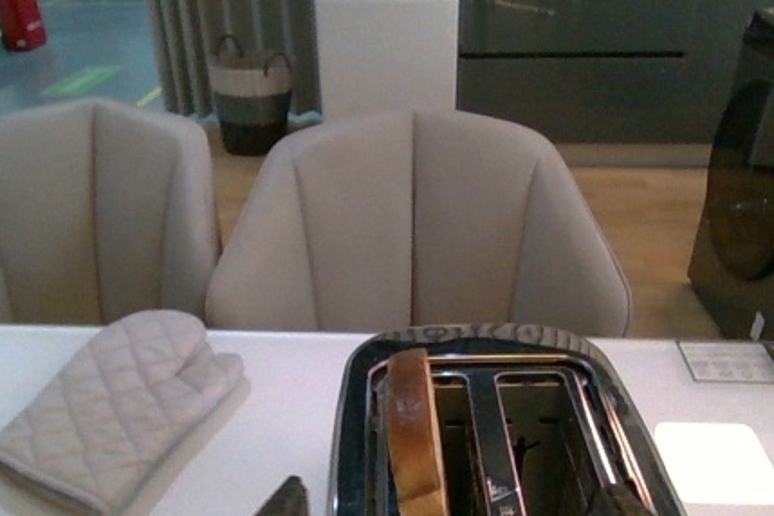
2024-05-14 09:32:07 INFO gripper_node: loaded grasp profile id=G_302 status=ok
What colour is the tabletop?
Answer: The tabletop is white.
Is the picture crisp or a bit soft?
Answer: A bit soft and grainy
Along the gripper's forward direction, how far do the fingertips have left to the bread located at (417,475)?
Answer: roughly 154 mm
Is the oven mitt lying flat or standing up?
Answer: Lying flat
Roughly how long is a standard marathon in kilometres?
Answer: About 42 kilometres
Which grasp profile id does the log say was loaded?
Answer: The log says grasp profile G_302 was loaded.
